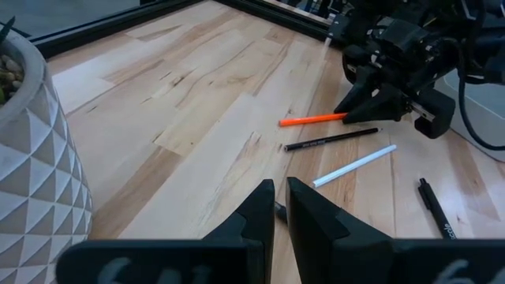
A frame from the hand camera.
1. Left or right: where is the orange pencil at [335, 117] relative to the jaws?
right
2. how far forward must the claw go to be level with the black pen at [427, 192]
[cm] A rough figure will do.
approximately 16 cm
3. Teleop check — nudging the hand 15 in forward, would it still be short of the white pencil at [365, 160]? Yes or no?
no
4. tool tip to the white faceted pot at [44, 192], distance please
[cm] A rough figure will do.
approximately 11 cm
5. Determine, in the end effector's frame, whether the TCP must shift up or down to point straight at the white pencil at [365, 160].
down
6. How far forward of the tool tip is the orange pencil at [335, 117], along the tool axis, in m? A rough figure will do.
approximately 0.26 m
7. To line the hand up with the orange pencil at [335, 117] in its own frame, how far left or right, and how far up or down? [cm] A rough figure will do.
right by 10 cm, down by 3 cm
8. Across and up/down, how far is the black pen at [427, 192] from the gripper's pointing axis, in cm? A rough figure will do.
right by 19 cm, down by 10 cm
